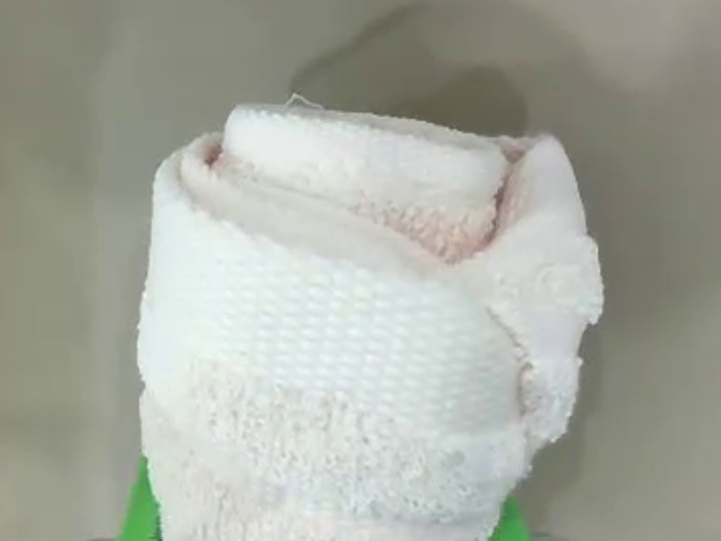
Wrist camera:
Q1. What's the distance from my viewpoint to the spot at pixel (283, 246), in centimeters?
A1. 9.0 centimeters, roughly.

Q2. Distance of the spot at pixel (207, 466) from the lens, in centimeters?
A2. The camera is 10.0 centimeters from the spot at pixel (207, 466).

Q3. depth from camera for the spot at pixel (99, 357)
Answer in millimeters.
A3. Depth: 190 millimeters.

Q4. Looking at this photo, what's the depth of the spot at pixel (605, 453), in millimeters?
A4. About 158 millimeters.

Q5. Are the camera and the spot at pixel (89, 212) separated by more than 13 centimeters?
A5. Yes.

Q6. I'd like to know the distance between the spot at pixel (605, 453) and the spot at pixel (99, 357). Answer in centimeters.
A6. About 13.1 centimeters, straight-line.

